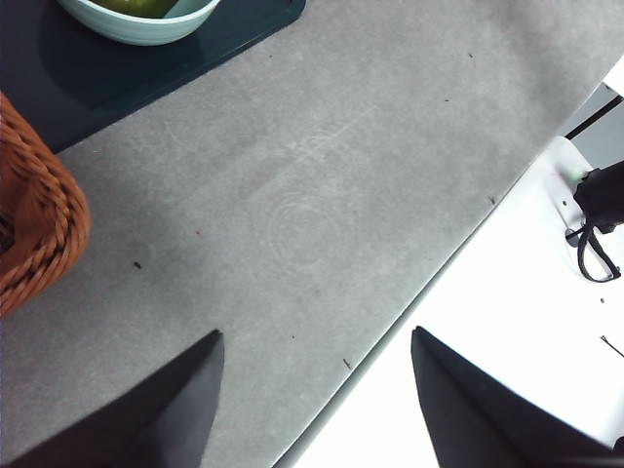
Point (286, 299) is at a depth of 317 millimetres.
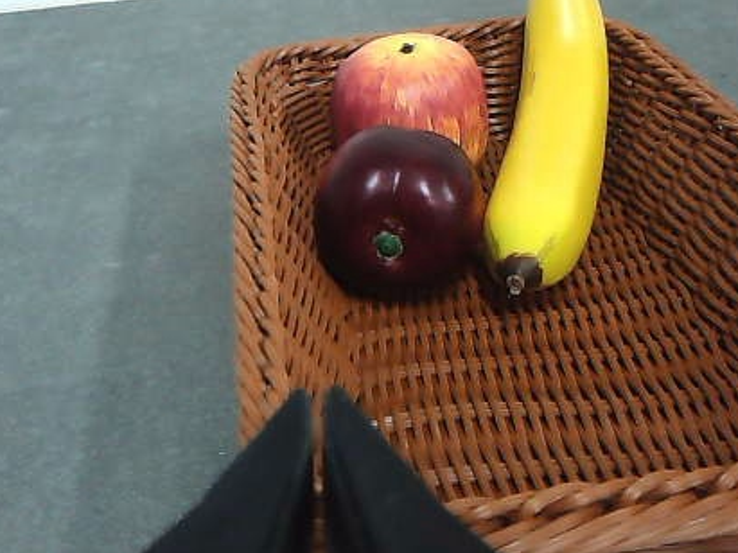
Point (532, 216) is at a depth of 295 millimetres.
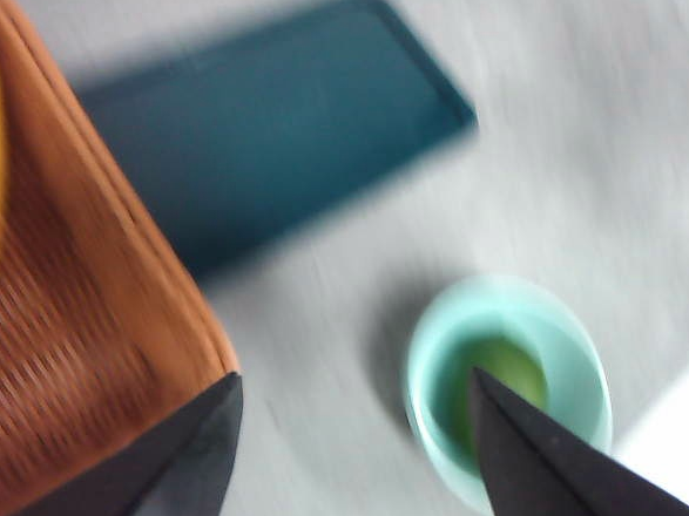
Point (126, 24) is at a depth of 369 millimetres.
